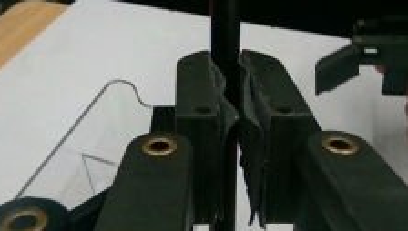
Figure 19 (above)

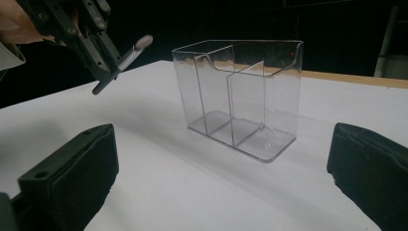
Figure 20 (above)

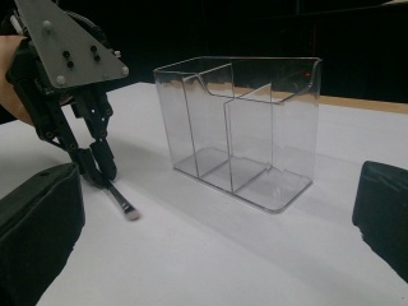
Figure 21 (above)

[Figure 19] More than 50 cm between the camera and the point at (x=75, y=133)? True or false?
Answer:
false
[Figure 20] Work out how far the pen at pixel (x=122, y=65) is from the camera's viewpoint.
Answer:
about 18.3 cm
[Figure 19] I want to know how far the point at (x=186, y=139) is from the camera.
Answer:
about 7.8 cm
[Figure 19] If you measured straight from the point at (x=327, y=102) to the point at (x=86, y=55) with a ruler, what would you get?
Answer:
about 25.0 cm
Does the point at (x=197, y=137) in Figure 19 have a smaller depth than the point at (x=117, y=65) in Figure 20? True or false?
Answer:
true
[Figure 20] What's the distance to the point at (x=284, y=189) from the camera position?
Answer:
about 17.6 cm
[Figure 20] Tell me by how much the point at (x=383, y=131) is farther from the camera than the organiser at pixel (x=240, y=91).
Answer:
about 3.7 cm
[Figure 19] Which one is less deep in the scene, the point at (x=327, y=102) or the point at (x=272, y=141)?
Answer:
the point at (x=272, y=141)
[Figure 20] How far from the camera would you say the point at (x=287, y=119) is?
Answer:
about 20.8 cm
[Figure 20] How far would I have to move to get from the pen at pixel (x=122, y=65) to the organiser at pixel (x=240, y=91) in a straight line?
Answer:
about 10.4 cm
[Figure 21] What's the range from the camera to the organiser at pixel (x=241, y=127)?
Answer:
about 19.4 cm
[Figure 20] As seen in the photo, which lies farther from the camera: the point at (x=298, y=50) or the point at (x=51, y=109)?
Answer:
the point at (x=51, y=109)
